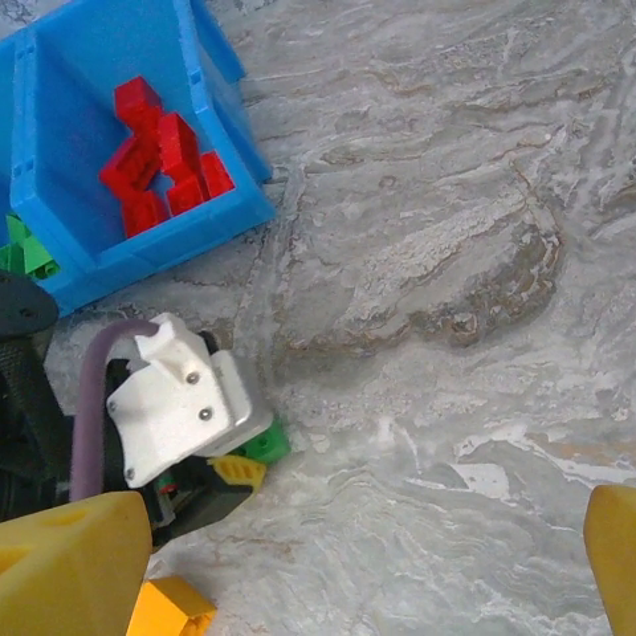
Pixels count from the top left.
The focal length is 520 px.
If this photo were flipped top to bottom, which half would the blue tray at x=29, y=129 appear in, right or left?
Left.
If the camera panned left, would the blue tray at x=29, y=129's distance from the centre of the view grow?
No.
Measuring the gap starting at the red lego at x=143, y=212 and ending at the gripper, which direction would the ruler point, from the camera's view, left or right?
Right.
